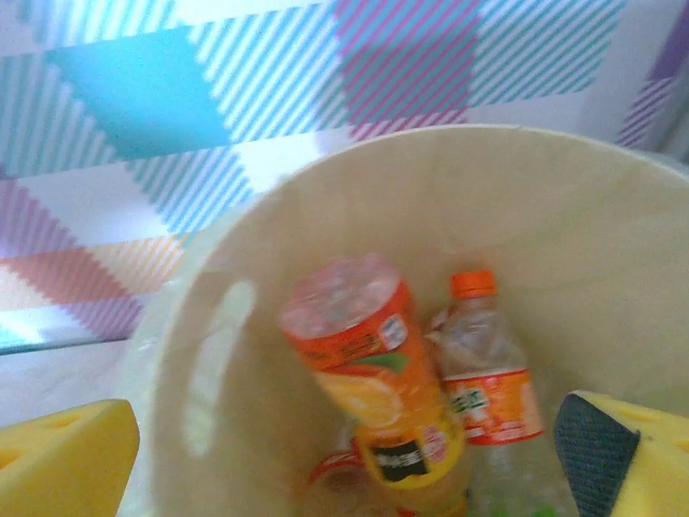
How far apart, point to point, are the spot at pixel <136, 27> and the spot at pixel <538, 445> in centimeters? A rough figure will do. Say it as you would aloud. thirty-five centimetres
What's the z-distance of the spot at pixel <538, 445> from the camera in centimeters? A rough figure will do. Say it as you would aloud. twenty-six centimetres
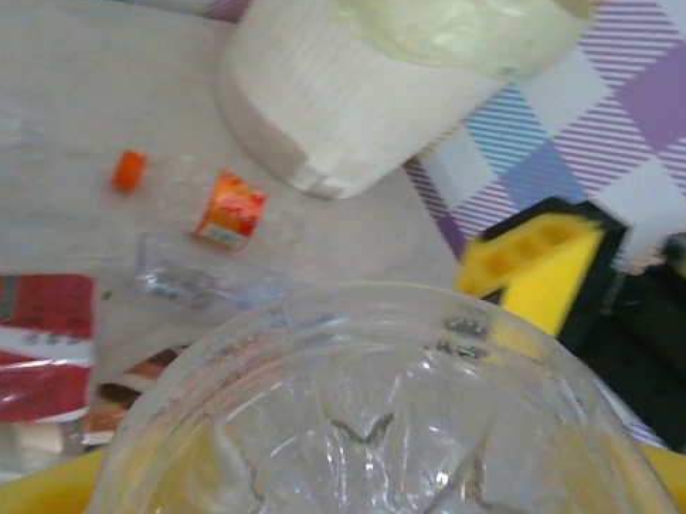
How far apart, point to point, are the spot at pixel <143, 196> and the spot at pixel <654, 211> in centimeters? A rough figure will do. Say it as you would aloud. fifty-four centimetres
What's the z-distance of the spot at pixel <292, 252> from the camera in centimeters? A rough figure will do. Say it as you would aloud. fifty-three centimetres
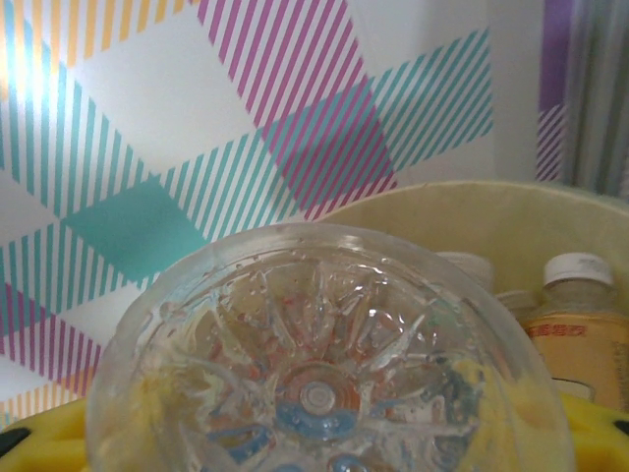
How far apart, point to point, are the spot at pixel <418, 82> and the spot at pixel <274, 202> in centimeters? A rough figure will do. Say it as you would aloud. fifteen centimetres
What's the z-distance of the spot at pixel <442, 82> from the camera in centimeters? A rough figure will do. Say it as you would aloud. twenty-eight centimetres
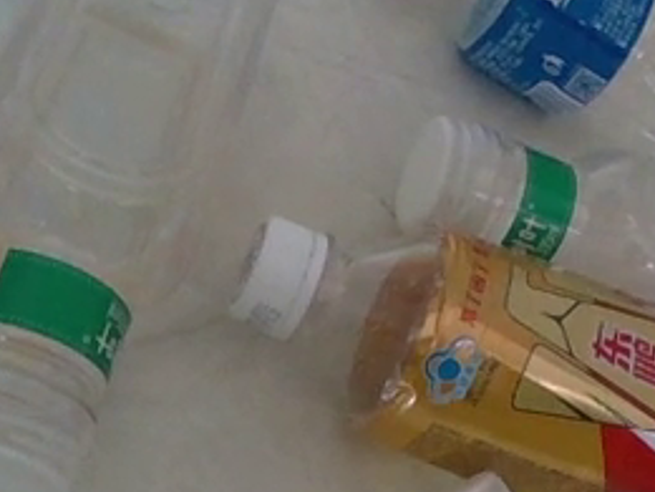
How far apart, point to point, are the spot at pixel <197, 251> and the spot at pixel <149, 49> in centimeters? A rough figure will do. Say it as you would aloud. seven centimetres
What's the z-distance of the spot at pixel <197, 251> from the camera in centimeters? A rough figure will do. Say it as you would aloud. thirty-one centimetres
